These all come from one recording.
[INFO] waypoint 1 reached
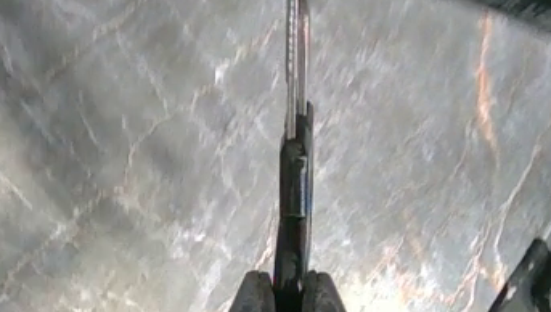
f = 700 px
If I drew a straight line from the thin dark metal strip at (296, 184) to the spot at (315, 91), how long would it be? Around 4.3 inches.
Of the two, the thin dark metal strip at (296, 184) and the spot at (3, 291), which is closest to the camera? The thin dark metal strip at (296, 184).
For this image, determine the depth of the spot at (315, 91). Around 9.5 inches.
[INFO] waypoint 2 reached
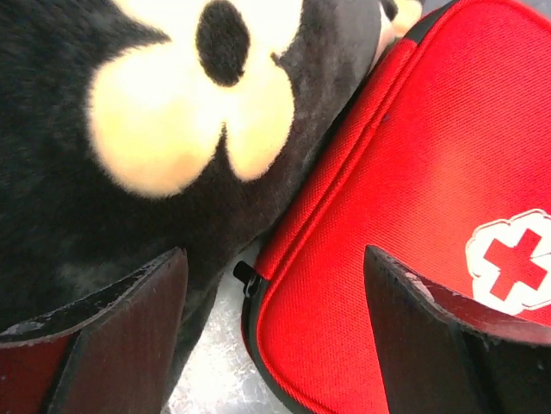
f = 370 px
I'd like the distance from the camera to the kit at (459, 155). Around 7.8 inches.
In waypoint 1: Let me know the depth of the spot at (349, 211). Around 9.9 inches.
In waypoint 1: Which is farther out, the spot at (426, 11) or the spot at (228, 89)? The spot at (426, 11).
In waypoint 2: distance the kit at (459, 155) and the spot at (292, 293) Around 4.6 inches.
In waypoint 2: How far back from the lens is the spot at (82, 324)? Around 3.0 inches.
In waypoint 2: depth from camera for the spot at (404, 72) Around 8.0 inches.
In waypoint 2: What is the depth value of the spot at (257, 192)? Around 6.4 inches.
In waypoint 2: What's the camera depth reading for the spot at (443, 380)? Around 3.0 inches.
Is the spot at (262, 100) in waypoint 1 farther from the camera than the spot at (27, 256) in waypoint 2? Yes.
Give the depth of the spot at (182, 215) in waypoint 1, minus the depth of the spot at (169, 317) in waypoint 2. 3.3 inches.
